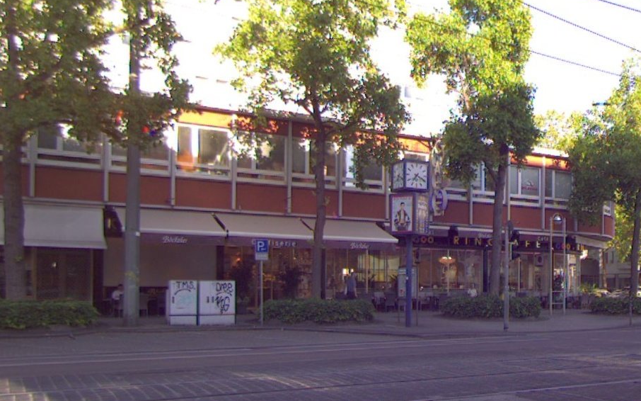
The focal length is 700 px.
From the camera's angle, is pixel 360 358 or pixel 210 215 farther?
pixel 210 215

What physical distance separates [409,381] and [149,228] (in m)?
18.1

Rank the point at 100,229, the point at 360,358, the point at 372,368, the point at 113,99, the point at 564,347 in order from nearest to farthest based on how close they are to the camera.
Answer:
1. the point at 372,368
2. the point at 360,358
3. the point at 564,347
4. the point at 113,99
5. the point at 100,229

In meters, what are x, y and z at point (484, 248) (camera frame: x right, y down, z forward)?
(8.49, 2.31, 35.59)

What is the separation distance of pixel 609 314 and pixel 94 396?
23641 millimetres

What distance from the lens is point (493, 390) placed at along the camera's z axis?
8.18 metres

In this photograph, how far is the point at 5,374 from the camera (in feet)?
35.6

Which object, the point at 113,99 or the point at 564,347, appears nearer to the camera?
the point at 564,347

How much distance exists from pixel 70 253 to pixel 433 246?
15980 mm

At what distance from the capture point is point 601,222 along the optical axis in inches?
1460

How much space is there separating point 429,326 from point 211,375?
1199 centimetres

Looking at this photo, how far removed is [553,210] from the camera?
116ft

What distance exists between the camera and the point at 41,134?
1067 inches

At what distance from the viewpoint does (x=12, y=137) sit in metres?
22.5

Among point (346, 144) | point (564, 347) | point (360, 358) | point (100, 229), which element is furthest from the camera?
point (346, 144)

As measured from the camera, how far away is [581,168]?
103 feet

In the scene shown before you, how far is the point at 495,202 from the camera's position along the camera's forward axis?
28.8 m

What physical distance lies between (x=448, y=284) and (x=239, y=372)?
26.0m

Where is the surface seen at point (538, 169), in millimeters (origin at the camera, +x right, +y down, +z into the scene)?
(11178, -1628, 34990)

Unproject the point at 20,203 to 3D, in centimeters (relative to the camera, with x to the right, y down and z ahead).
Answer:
(-988, 21, 2642)

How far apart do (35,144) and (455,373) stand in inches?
827

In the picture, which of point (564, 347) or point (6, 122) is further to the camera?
point (6, 122)

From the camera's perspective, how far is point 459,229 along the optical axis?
3297 centimetres
